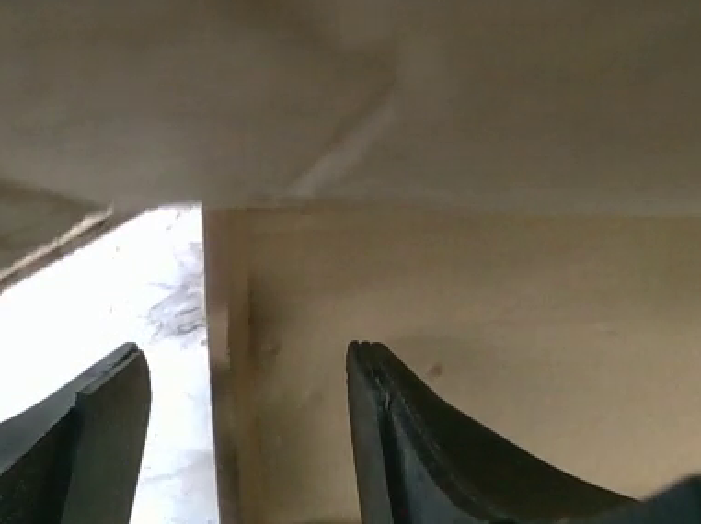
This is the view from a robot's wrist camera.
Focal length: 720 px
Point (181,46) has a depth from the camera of 188 mm.
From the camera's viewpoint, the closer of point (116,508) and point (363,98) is point (116,508).
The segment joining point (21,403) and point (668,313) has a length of 179 mm.
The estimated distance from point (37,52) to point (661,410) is 195 mm.
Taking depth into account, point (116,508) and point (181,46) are 124 mm apart.
